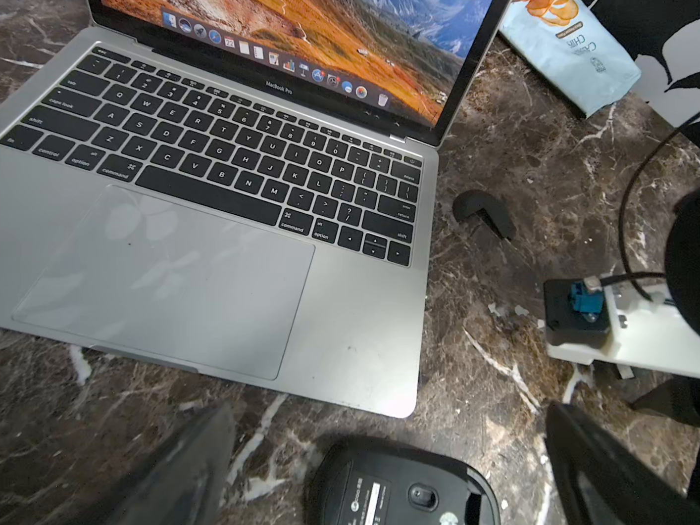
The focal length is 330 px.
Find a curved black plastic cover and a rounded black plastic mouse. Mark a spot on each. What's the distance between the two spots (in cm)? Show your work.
Curved black plastic cover: at (479, 207), depth ~ 29.9 cm
Rounded black plastic mouse: at (399, 496), depth ~ 16.3 cm
Difference across the image ~ 16.1 cm
Depth difference = 29.9 - 16.3 = 13.6 cm
Total distance = sqrt(difference across the image**2 + depth difference**2) = sqrt(16.1**2 + 13.6**2) = 21.1 cm
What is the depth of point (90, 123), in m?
0.229
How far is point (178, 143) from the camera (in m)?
0.241
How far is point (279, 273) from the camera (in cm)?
22.1
